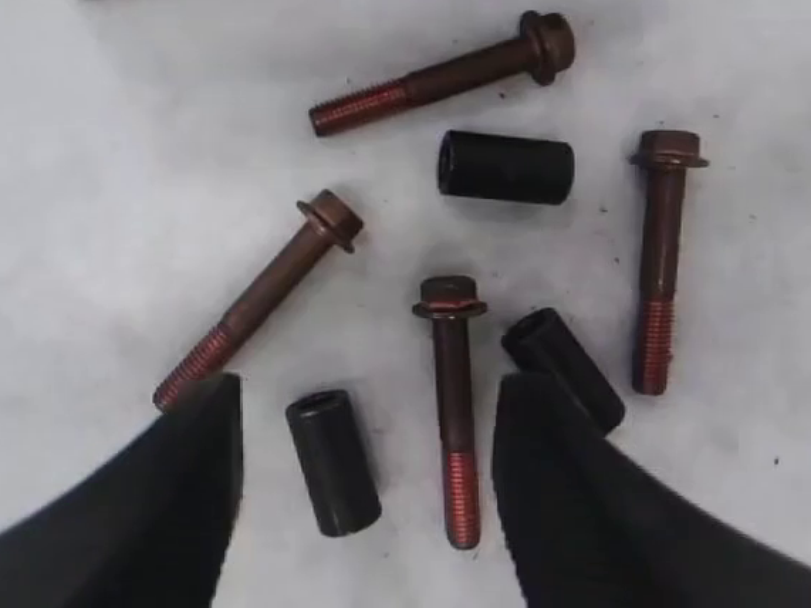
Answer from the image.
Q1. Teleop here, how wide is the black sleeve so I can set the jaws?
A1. The black sleeve has a width of 18 millimetres.

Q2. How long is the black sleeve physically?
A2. Lengthwise, the black sleeve comes in at around 37 millimetres.

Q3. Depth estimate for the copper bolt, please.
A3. From where the picture was taken, the copper bolt is about 191 millimetres away.

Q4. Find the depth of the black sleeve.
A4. The black sleeve sits 183 millimetres from the camera.

